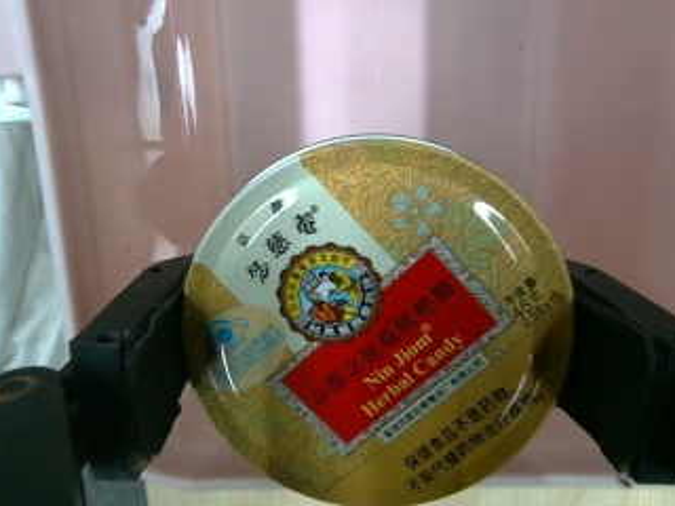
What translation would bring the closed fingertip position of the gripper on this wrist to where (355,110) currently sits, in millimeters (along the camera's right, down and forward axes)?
(2, -70, 93)

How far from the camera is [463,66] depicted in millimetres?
201

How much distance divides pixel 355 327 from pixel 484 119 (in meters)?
0.162

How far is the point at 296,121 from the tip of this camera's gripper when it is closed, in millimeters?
118

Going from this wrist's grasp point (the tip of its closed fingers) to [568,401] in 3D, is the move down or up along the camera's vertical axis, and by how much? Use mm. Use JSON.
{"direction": "down", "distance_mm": 20}

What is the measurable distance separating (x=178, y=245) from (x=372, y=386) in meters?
0.168

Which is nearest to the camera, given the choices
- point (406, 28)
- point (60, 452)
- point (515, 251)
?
point (60, 452)

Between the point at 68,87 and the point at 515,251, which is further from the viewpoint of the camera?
the point at 68,87

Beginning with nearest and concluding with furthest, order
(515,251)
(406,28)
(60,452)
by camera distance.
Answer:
1. (60,452)
2. (515,251)
3. (406,28)

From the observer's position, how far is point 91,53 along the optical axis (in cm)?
20.0

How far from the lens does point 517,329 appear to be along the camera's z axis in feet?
0.245

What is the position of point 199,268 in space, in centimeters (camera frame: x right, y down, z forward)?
(-2.3, 0.3, 7.6)

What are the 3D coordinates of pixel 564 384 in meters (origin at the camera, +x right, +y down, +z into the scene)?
(0.041, 0.024, 0.084)

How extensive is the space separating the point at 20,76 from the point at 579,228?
0.265 meters

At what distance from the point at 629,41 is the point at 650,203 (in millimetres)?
73

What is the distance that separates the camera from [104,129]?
0.681ft

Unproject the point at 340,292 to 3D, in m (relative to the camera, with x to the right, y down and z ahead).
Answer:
(0.000, 0.006, 0.074)

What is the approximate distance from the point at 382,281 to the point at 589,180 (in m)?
0.180

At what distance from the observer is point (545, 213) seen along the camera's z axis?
21.6 centimetres

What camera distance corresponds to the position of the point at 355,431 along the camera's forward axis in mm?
78

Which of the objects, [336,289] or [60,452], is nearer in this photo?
[60,452]

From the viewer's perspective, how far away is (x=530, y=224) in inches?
2.81

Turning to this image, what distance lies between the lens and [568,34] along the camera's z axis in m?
0.196

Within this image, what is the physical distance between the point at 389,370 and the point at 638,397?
36 mm

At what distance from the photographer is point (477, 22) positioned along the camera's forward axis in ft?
0.645

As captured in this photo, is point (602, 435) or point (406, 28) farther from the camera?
point (406, 28)

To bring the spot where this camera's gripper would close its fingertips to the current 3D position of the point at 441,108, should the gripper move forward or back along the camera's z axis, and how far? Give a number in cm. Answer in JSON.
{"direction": "forward", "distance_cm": 9.2}
